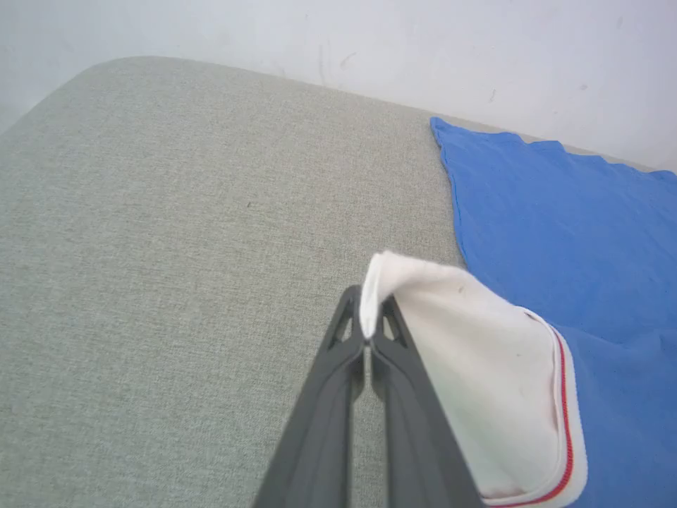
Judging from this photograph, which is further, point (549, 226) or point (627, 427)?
point (549, 226)

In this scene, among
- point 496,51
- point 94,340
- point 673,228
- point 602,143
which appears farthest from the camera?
point 602,143

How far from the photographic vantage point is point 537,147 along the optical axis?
0.396 metres

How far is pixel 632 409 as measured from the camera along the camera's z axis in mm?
198

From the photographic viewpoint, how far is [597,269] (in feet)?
0.879

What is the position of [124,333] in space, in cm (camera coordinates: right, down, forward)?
(-12.8, 4.8, 22.0)

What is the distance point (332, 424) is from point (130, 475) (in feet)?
0.592

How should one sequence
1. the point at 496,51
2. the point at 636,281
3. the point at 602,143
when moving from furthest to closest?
the point at 602,143, the point at 496,51, the point at 636,281

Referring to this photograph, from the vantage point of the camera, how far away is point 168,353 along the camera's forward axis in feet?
0.701

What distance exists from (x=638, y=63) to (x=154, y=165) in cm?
62.4

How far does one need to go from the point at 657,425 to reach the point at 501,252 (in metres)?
0.158

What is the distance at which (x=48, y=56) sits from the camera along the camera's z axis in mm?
610

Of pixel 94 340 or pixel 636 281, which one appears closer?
pixel 94 340

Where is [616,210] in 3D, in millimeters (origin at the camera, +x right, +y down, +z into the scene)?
(291, -47, 327)

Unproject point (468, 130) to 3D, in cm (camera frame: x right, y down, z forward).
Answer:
(15.4, -14.7, 40.1)

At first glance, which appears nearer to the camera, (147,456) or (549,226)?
(147,456)

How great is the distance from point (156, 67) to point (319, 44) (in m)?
0.220

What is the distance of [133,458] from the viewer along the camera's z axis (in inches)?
7.29

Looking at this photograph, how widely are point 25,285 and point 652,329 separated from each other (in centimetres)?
44.4

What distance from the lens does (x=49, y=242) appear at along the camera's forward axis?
10.12 inches

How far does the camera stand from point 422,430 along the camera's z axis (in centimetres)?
5.9

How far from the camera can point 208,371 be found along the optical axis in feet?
0.684

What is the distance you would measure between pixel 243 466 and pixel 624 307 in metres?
0.293
